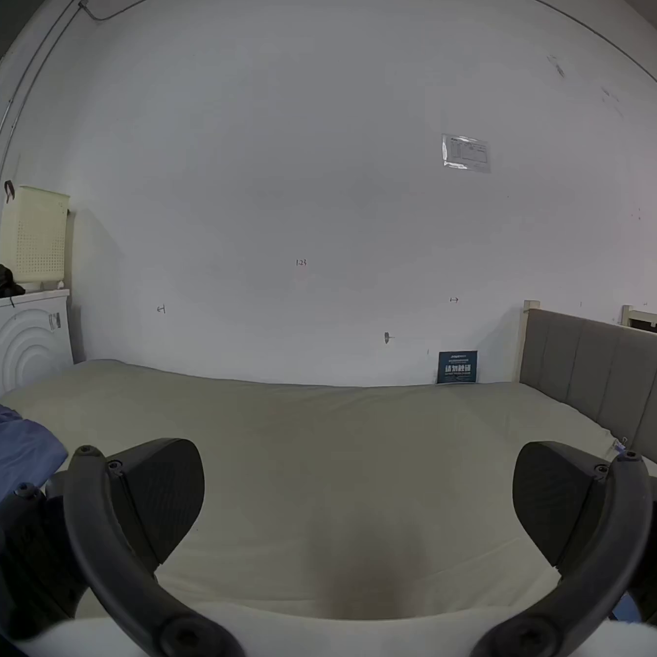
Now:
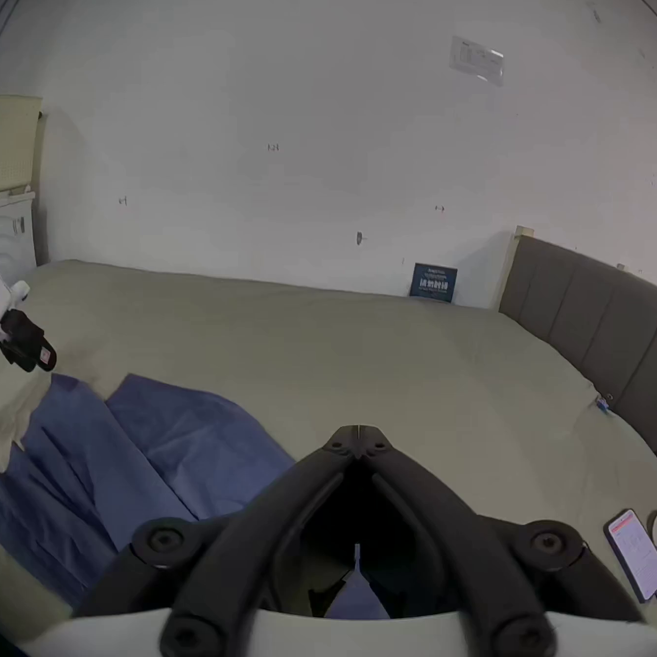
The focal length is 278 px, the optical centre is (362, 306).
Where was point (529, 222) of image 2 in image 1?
[534, 296]
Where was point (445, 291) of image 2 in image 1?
[468, 373]
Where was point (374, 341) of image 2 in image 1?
[416, 432]
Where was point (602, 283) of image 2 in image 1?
[605, 341]
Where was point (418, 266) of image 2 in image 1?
[442, 354]
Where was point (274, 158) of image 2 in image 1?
[303, 272]
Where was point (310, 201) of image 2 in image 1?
[339, 309]
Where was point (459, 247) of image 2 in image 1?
[476, 330]
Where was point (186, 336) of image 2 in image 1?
[251, 443]
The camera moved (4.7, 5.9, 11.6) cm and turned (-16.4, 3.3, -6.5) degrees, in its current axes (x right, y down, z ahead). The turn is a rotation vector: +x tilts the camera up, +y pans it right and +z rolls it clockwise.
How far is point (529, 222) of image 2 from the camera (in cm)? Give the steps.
Same point in image 1: (534, 296)
Lens distortion: too large to triangulate
Estimated depth ~ 98.5 cm
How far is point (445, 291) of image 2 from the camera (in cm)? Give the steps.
Same point in image 1: (468, 373)
Lens distortion: too large to triangulate
Estimated depth ~ 106.5 cm
